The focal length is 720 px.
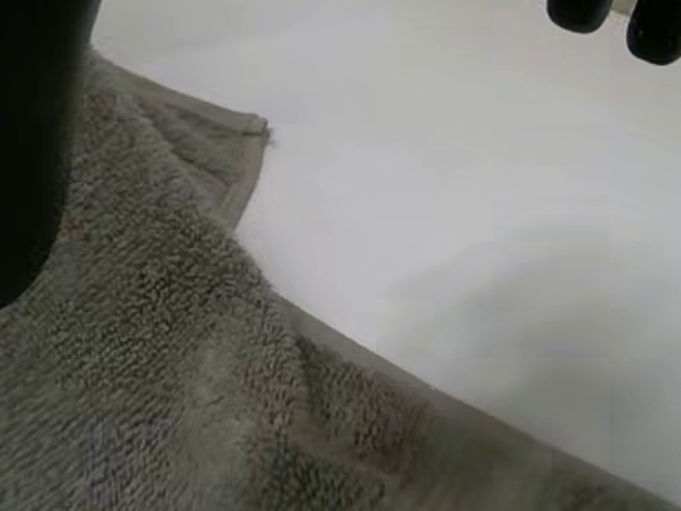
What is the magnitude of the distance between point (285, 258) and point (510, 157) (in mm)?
145

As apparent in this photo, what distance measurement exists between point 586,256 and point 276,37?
0.252 meters

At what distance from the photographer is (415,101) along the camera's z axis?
1.319 feet

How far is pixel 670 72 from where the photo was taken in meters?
0.490

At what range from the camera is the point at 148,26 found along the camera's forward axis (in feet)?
1.459

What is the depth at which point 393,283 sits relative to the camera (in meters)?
0.279

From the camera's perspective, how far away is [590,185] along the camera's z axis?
0.352m

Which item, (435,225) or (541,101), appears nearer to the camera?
(435,225)

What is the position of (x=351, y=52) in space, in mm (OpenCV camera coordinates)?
(7, -130, 451)

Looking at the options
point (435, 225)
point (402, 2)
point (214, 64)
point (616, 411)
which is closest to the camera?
point (616, 411)

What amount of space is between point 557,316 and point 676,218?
109 millimetres

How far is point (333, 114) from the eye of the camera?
37.8cm

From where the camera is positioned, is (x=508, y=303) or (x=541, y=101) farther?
(x=541, y=101)

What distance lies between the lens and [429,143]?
36.7cm

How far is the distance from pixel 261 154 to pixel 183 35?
147mm

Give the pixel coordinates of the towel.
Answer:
[66, 468]

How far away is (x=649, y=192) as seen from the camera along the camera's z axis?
0.354m

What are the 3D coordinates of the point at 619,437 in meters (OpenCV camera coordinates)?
(0.091, 0.059, 0.234)
